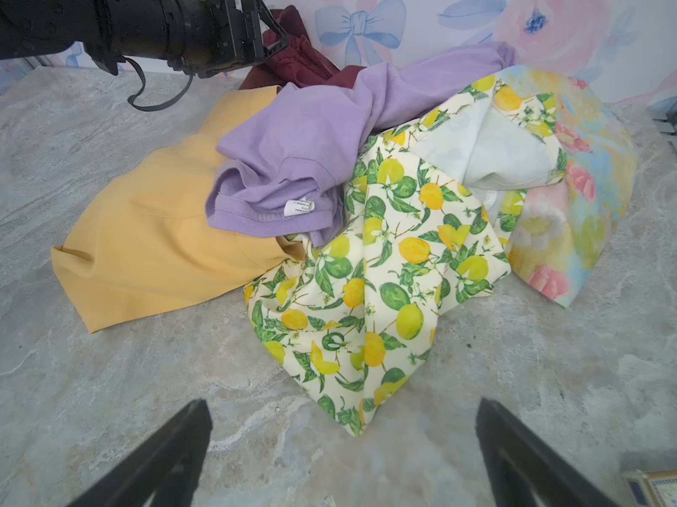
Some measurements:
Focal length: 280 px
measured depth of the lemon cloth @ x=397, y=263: 0.22m
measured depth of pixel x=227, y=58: 0.32m
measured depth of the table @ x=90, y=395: 0.26m
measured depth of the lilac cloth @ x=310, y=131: 0.27m
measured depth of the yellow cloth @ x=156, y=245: 0.26m
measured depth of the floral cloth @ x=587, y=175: 0.27m
